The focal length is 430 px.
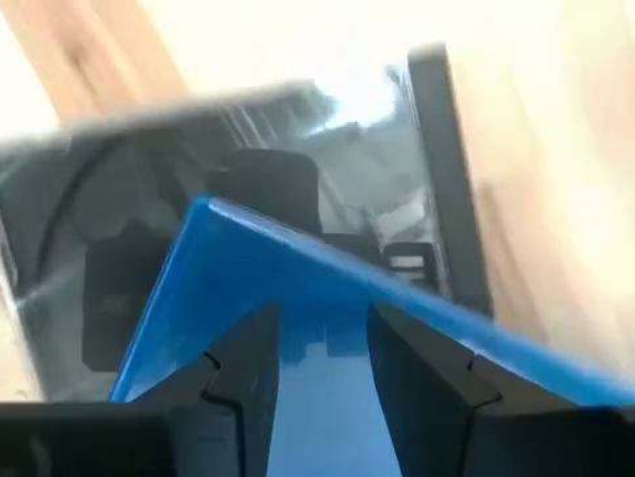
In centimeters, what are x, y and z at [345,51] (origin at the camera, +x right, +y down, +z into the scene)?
(0.9, -5.8, 13.5)

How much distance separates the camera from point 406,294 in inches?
5.46

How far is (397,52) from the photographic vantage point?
0.450 ft

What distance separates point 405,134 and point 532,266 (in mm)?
62

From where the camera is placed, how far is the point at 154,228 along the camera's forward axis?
0.130 metres

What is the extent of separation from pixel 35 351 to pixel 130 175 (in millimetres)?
64

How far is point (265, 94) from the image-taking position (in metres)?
0.133

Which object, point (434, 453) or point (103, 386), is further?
point (103, 386)

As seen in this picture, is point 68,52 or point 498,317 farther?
point 498,317

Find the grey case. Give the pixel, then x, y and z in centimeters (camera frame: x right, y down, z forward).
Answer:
(255, 186), at (-2.0, -1.6, 13.4)

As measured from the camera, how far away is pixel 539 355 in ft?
0.487

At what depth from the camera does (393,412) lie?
0.089 m

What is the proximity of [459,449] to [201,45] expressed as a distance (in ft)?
0.409

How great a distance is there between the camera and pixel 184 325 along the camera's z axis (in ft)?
0.419

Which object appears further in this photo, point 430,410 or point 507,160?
point 507,160

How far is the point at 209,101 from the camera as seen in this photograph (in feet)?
0.429

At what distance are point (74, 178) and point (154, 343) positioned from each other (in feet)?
0.184

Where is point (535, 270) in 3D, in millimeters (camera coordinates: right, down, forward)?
(72, 11, 149)
